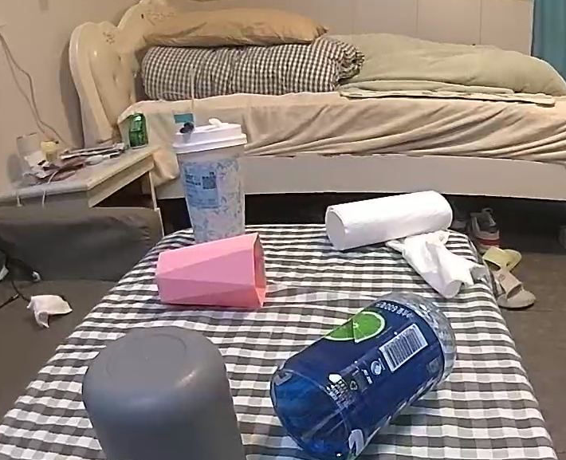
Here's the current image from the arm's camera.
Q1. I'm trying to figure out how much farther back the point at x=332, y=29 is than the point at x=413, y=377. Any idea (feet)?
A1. 8.9

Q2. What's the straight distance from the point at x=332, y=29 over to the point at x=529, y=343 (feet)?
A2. 7.9

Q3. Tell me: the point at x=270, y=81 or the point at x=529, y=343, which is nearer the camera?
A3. point at x=529, y=343

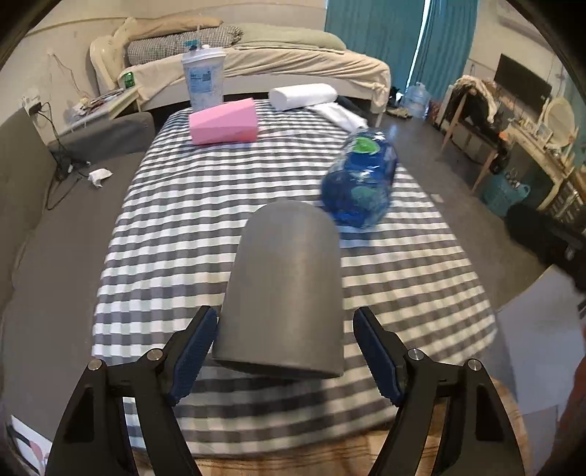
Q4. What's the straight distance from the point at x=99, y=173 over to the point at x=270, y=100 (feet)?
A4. 2.0

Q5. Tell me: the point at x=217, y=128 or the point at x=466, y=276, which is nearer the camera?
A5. point at x=466, y=276

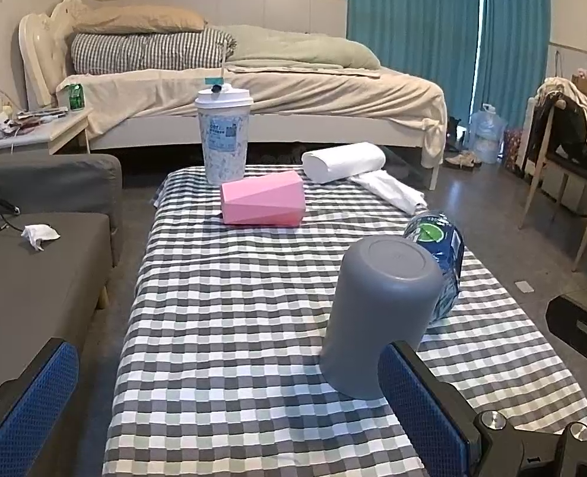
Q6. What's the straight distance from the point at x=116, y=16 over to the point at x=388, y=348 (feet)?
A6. 6.7

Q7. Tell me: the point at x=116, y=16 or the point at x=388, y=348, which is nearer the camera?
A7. point at x=388, y=348

